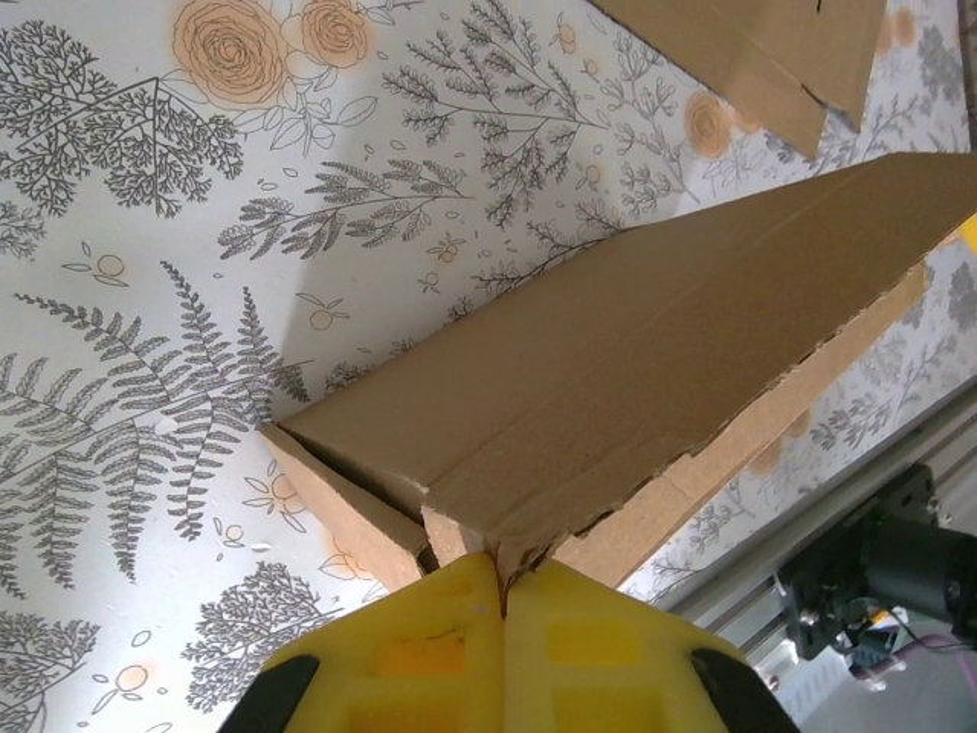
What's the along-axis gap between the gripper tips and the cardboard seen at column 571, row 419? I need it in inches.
1.1 in
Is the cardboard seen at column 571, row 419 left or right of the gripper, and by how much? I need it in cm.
1.3 cm to the right
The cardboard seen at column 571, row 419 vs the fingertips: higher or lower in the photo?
higher
